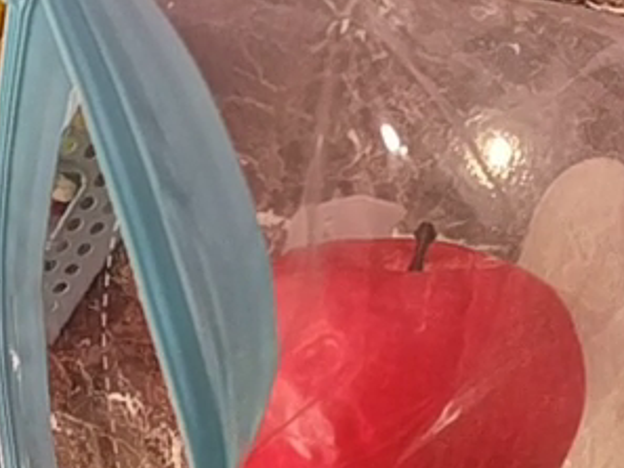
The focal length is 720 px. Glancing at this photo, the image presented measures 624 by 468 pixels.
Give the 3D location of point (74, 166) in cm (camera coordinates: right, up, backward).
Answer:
(-11.6, 3.2, -33.6)

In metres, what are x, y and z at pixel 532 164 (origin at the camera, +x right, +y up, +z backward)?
(0.078, 0.023, -0.246)

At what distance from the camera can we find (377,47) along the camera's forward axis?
0.288 metres

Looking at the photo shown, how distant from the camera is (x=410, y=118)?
0.899 ft

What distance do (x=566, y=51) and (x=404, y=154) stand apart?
7.3 centimetres

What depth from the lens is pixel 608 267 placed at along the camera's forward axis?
0.227 m

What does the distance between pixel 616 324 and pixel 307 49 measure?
17.1 centimetres

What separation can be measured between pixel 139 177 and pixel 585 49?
212 mm

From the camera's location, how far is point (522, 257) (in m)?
0.243

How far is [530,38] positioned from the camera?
0.257 meters

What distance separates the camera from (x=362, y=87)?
11.33 inches

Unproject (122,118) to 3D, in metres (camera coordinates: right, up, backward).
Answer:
(-0.021, 0.013, -0.079)

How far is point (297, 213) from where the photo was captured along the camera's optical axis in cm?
29.4

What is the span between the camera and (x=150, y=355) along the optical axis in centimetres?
36.3

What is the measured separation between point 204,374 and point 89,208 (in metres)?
0.292

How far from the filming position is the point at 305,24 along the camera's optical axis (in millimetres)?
310
